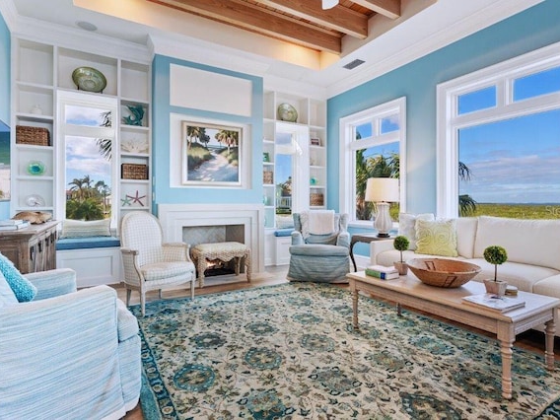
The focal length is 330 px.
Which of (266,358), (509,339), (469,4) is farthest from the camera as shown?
(469,4)

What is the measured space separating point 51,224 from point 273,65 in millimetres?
3530

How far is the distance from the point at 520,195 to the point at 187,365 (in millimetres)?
3651

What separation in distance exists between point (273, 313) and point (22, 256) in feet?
6.51

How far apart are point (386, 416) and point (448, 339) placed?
1.14 meters

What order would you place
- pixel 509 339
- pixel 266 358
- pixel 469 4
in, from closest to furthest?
pixel 509 339 < pixel 266 358 < pixel 469 4

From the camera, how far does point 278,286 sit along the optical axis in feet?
13.3

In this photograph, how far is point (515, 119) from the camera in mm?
3476

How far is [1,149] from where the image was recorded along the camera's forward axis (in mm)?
2860

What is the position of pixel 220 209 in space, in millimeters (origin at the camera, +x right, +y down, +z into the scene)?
(-830, -7, 4592)

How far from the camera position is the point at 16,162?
3985mm

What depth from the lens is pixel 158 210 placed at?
420 cm

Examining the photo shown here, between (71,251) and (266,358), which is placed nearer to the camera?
(266,358)

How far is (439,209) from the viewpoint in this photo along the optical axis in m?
4.03

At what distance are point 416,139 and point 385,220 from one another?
3.91 feet

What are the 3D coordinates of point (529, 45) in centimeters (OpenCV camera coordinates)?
(246, -161, 316)

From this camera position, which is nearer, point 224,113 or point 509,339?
point 509,339

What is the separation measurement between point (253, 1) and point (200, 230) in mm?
2995

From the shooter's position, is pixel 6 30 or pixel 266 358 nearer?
pixel 266 358

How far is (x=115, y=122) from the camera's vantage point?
4.56 m

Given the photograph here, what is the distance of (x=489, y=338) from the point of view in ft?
8.04

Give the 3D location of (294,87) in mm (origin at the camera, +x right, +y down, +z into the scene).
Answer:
(250, -2117, 5640)

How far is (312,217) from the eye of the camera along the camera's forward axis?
4.69 meters
